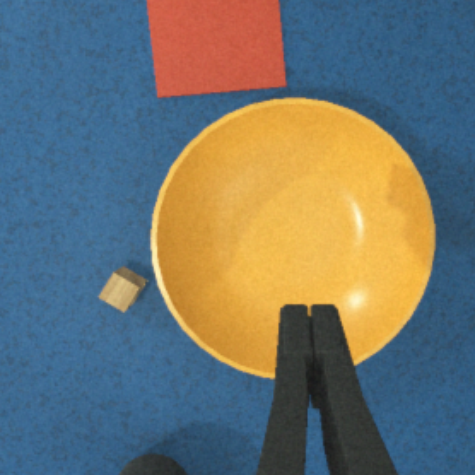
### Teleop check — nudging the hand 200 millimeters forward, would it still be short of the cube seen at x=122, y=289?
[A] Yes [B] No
[B]

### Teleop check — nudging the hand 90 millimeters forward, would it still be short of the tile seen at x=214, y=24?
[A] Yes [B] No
[A]

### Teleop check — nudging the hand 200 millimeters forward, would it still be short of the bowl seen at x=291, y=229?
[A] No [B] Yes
[A]

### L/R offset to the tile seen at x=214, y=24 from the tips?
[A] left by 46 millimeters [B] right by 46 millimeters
[A]

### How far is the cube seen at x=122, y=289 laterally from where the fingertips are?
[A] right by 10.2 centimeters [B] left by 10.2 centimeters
[B]

